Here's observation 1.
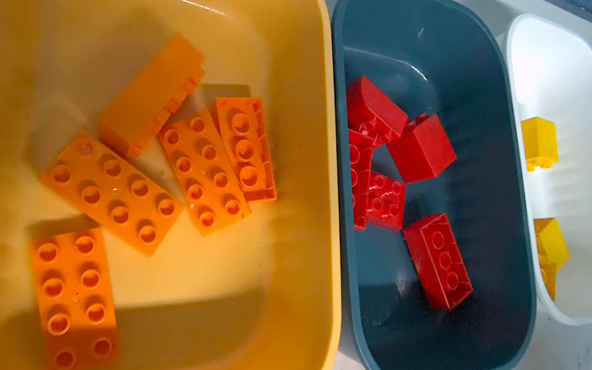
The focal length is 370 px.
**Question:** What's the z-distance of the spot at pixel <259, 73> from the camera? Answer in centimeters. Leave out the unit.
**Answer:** 25.7

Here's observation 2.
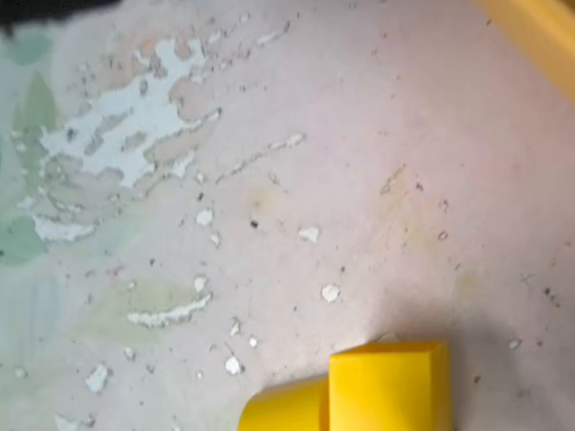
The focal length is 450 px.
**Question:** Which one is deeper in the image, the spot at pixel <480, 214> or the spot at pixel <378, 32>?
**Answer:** spot at pixel <378, 32>

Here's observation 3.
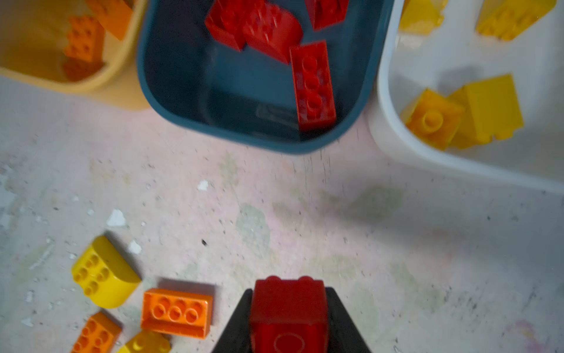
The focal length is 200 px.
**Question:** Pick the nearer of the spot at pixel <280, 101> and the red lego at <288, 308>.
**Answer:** red lego at <288, 308>

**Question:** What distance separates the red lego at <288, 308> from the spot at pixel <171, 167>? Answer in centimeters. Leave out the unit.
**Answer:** 19.0

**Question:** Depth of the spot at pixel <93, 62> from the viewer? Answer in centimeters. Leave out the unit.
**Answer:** 21.1

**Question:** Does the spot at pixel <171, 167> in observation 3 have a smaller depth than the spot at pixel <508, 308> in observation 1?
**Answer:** Yes.

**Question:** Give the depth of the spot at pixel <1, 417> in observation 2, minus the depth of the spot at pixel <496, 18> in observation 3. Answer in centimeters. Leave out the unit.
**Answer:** 8.4

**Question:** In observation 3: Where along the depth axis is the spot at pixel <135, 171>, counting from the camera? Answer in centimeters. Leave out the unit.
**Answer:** 21.1

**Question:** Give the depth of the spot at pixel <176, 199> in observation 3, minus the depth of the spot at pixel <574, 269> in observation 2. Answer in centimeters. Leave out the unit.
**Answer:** 6.9

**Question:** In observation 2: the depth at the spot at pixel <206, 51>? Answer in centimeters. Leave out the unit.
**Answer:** 22.2

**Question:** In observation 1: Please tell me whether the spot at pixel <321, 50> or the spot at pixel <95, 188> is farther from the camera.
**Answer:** spot at pixel <321, 50>

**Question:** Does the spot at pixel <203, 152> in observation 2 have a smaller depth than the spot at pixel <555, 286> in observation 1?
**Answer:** Yes.

